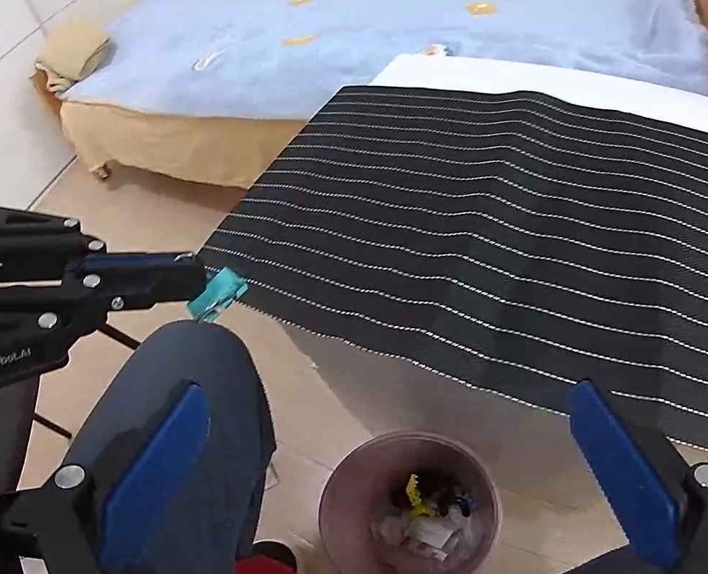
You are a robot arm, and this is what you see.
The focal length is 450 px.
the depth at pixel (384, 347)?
10.7 in
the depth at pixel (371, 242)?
12.9 in
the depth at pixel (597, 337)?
9.2 in
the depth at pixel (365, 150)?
15.8 in
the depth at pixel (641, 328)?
8.9 in
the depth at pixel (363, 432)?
29.6 in
